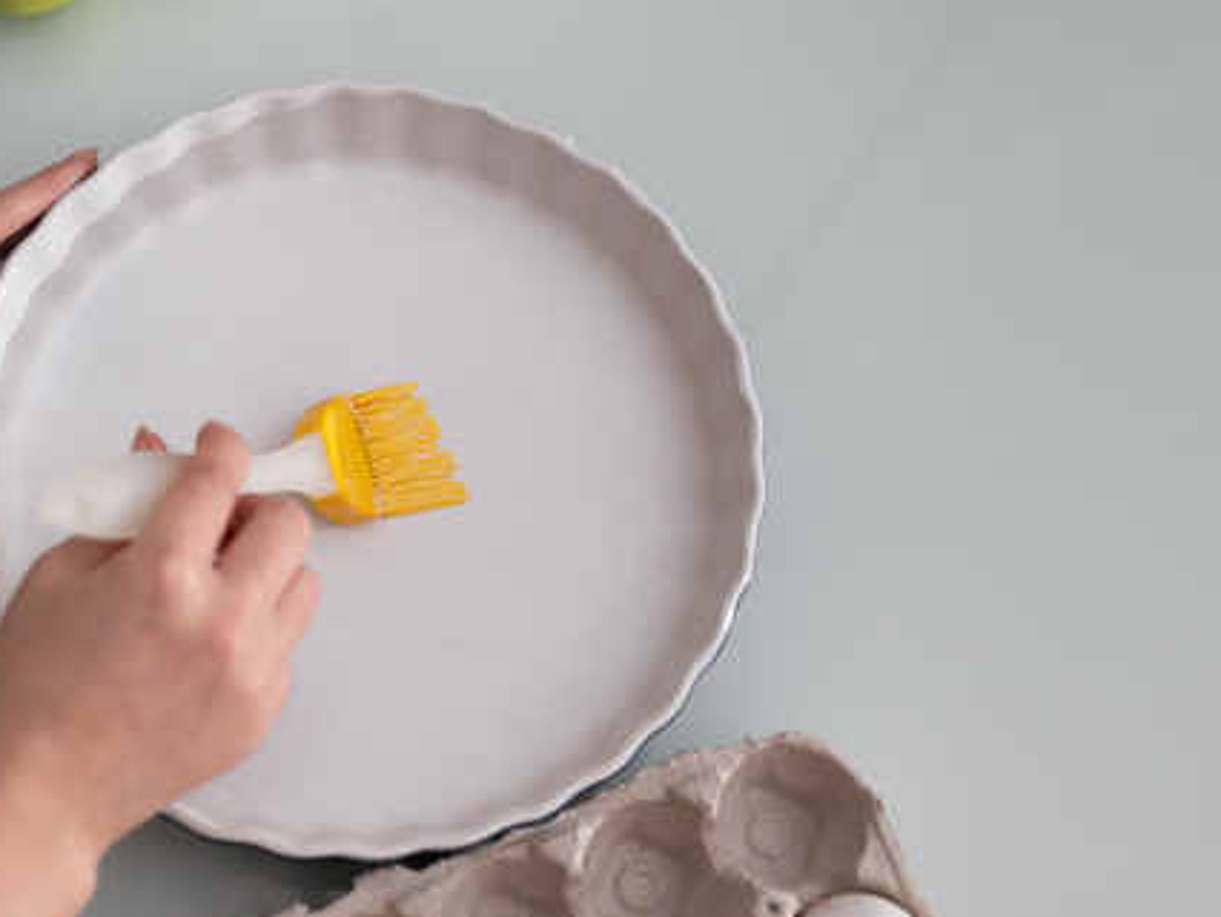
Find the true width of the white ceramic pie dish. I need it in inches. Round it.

Just about 11 inches.

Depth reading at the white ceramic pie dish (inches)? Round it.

Its depth is about 26 inches.

